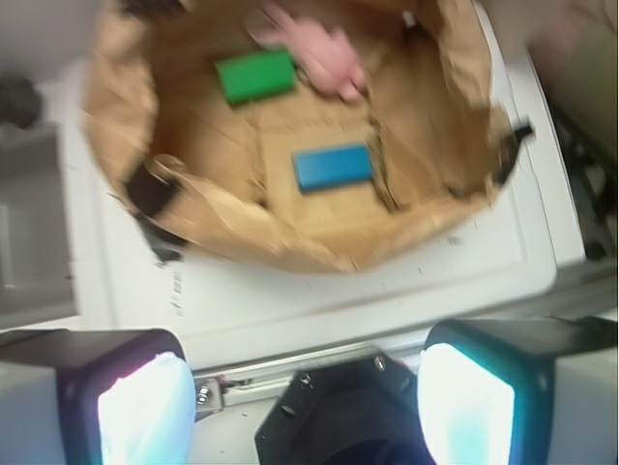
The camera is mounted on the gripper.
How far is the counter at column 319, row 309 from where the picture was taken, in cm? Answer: 26.6 cm
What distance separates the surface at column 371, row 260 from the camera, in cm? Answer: 14.6 cm
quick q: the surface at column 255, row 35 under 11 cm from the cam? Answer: Nope
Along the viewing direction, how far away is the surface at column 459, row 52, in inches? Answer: 7.3 in
